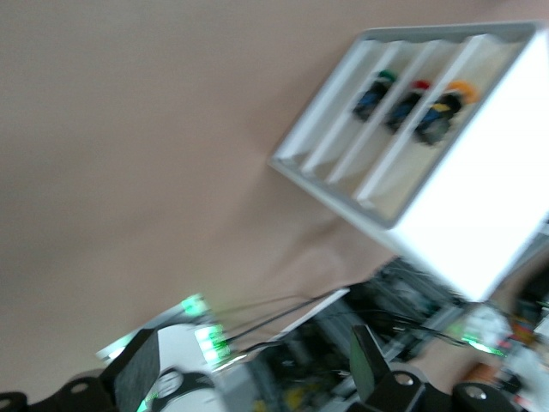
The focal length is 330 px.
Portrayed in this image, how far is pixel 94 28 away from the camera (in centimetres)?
39.4

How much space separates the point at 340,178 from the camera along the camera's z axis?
472 millimetres

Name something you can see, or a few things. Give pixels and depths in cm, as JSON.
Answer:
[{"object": "button", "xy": [446, 103], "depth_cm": 40.4}]

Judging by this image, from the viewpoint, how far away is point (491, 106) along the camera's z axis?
1.166 ft

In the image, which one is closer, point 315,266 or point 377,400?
point 377,400

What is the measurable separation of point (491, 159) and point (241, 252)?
44.2cm

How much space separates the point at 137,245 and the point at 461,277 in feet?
1.65

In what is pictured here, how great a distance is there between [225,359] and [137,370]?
0.66 metres

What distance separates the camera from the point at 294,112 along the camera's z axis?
575mm

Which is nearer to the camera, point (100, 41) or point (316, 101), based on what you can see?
point (100, 41)

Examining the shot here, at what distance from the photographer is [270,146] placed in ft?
1.91

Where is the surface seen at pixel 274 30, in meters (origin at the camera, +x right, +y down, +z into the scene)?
(-0.003, -0.270, 0.497)

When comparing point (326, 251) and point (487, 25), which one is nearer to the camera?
point (487, 25)

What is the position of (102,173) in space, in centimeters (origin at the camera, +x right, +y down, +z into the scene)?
(-24.8, -5.1, 46.9)

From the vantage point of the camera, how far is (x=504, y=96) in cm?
36.0

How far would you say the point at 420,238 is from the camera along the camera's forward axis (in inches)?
15.43

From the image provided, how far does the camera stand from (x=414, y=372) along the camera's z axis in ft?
0.36

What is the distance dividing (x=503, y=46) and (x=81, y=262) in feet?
2.12
